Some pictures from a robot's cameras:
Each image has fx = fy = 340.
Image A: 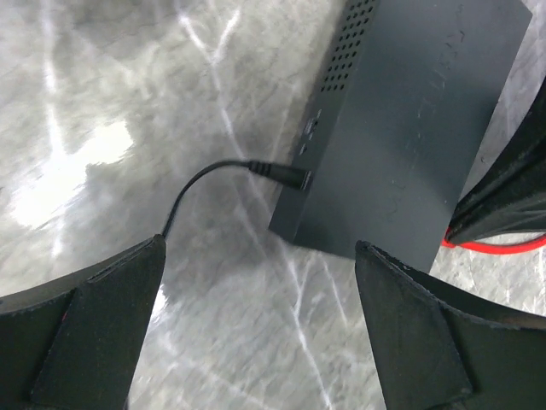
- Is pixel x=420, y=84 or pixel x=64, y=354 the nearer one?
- Pixel x=64, y=354.
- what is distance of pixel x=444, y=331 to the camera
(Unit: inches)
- 2.8 inches.
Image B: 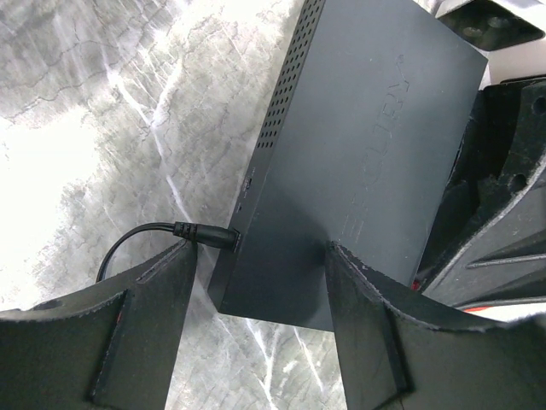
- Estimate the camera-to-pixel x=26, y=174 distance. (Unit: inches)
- 4.9 inches.
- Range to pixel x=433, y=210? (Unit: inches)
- 6.8 inches.
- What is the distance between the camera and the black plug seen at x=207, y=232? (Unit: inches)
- 5.7 inches.
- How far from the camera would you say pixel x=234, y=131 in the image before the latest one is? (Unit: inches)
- 6.7 inches.
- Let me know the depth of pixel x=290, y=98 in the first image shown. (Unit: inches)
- 6.9 inches.
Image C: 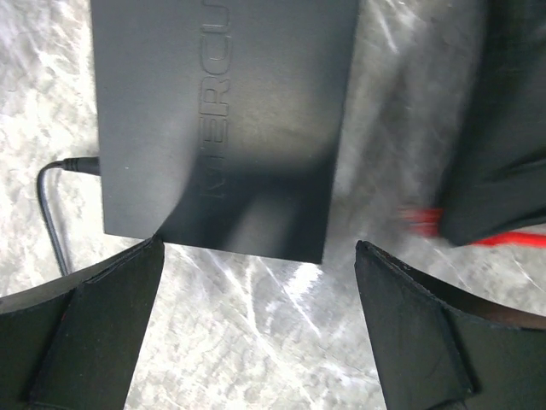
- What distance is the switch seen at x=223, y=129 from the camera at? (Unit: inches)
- 5.1 inches.
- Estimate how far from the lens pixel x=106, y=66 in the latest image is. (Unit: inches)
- 5.0 inches.
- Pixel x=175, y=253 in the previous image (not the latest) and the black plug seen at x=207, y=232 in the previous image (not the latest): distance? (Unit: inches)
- 0.9 inches.
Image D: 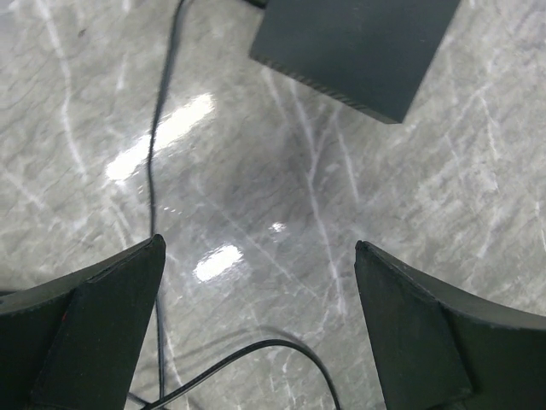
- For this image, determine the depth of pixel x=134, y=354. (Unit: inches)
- 4.7 inches.
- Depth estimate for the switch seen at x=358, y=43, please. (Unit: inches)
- 7.5 inches.
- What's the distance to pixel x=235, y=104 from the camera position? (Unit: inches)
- 8.3 inches.
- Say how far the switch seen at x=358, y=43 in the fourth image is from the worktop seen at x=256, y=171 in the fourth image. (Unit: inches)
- 3.8 inches.
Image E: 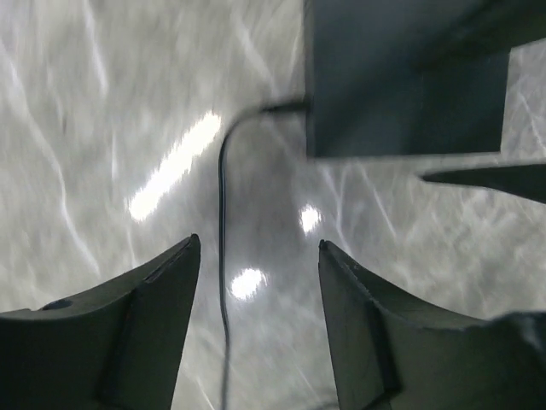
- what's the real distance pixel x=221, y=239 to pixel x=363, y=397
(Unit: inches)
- 5.2 inches.
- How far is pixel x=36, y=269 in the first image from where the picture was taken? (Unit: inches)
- 6.1 inches.
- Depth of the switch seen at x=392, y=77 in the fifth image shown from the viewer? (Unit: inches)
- 6.4 inches.
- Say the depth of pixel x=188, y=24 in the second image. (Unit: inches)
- 5.5 inches.
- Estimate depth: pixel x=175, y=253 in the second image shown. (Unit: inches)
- 4.9 inches.
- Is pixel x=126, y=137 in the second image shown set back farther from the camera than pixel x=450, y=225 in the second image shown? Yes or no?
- No.
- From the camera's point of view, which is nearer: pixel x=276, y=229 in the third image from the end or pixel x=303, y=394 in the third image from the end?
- Pixel x=276, y=229 in the third image from the end.
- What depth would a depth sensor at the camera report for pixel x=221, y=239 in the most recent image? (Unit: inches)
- 7.8 inches.
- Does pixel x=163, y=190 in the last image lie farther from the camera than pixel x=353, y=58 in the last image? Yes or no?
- Yes.
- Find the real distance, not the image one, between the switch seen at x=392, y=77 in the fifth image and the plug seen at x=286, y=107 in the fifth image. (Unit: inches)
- 2.2 inches.
